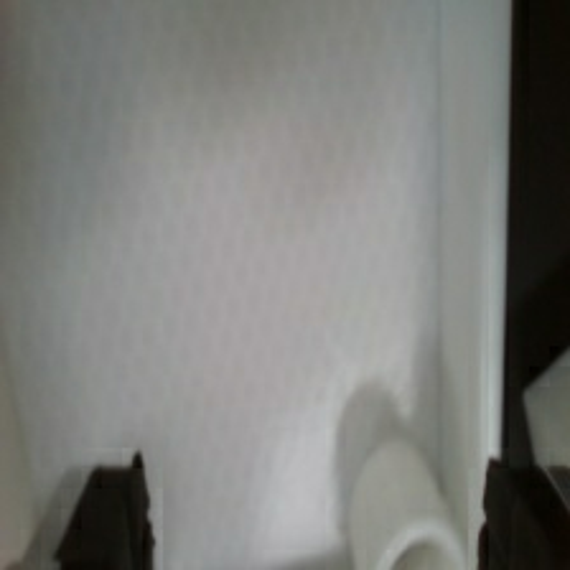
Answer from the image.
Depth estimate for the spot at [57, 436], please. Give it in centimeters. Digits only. 13.2
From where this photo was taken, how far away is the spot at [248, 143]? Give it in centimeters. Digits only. 12.5
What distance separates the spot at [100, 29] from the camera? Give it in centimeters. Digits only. 11.5
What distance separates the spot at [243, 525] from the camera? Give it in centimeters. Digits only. 14.6
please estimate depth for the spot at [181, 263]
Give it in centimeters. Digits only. 12.8
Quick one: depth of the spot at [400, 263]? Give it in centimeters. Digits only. 13.8
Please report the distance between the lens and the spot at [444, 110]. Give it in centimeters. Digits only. 13.2
